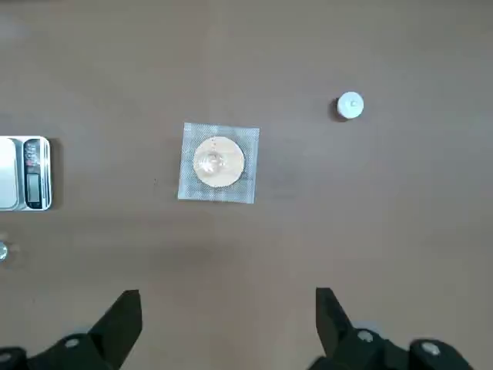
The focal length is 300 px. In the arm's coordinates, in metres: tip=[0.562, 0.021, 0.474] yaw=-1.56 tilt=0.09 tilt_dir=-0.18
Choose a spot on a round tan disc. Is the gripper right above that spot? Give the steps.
Round tan disc: at (218, 158)
Spot straight below the gripper: (240, 205)
Error right in the image ≈ -0.034 m
Error up in the image ≈ 0.090 m
Image right, in the arm's axes = (cos(yaw), sin(yaw)) = (cos(-1.56), sin(-1.56)) = (0.011, -1.000)
Image up, in the arm's axes = (-sin(yaw), cos(yaw)) = (1.000, 0.011)
Move = error right × image right + error up × image up = -0.034 × (0.011, -1.000) + 0.090 × (1.000, 0.011) = (0.090, 0.035) m
New position = tip + move = (0.562, 0.021) + (0.090, 0.035) = (0.652, 0.056) m
Distance to move = √(0.090² + 0.035²) = 0.097 m
Lined up (within 0.02 m)? 0.097 ≥ 0.02, so no
